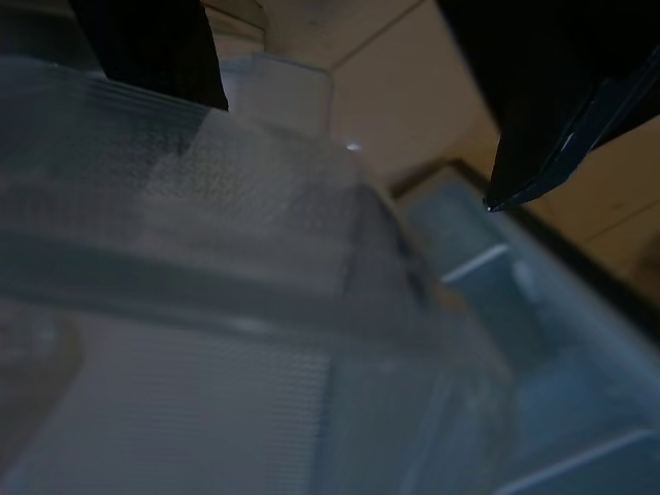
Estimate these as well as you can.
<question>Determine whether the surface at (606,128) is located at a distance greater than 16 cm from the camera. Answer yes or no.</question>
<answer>No.</answer>
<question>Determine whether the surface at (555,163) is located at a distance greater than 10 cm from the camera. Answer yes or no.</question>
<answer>No.</answer>
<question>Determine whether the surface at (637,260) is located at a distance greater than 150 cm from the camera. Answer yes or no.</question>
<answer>No.</answer>
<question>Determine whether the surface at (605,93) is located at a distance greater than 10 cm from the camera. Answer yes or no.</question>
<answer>No.</answer>
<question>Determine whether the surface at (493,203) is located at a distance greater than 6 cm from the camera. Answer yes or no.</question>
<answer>Yes.</answer>
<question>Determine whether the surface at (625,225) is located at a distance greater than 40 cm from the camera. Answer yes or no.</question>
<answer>Yes.</answer>
